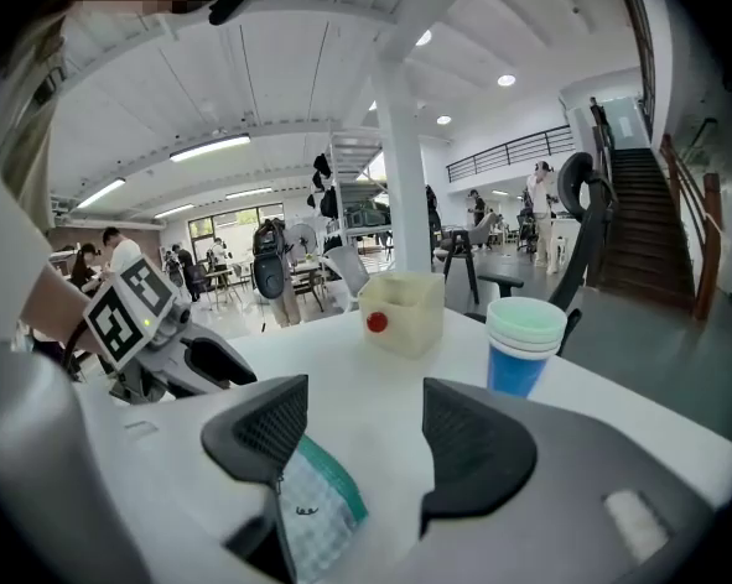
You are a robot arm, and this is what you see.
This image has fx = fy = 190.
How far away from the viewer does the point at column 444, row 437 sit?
It's roughly 6.9 cm from the lens.
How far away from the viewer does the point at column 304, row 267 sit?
It's roughly 243.2 cm from the lens.
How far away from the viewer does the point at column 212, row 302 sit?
It's roughly 321.8 cm from the lens.
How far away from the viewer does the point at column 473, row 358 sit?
It's roughly 24.1 cm from the lens.
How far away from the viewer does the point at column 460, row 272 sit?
It's roughly 234.3 cm from the lens.
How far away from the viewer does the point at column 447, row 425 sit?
It's roughly 6.8 cm from the lens.
